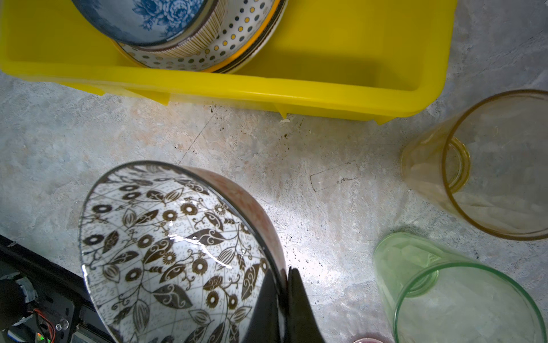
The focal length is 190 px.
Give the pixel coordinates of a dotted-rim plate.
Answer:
(237, 42)

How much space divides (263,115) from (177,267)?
0.17 meters

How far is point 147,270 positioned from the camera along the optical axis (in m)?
0.13

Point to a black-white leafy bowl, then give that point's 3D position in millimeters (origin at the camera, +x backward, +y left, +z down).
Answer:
(171, 252), at (-135, 77, 55)

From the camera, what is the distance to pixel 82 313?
0.28 metres

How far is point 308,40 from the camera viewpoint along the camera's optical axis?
0.712 feet

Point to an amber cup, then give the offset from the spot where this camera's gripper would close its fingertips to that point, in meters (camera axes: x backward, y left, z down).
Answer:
[488, 166], offset (-0.098, -0.208, -0.053)

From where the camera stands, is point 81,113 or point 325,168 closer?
point 325,168

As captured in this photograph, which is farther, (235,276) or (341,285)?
(341,285)

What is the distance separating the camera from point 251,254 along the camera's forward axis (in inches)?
5.25

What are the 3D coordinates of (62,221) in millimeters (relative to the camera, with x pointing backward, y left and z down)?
(-287, 327, 74)

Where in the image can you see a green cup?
(444, 296)

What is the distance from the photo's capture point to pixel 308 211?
0.23 metres

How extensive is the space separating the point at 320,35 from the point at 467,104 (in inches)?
6.53

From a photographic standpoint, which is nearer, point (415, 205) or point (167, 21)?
point (167, 21)

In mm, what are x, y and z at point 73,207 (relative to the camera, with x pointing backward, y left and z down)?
(-283, 307, 53)

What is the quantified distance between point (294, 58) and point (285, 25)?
3.7 cm

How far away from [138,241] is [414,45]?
219 millimetres

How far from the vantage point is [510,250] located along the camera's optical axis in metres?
0.19

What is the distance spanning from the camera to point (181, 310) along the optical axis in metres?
0.13

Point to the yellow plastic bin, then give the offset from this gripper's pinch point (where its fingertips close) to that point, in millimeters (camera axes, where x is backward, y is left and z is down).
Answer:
(341, 59), offset (-117, -66, -162)

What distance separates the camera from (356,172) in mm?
215
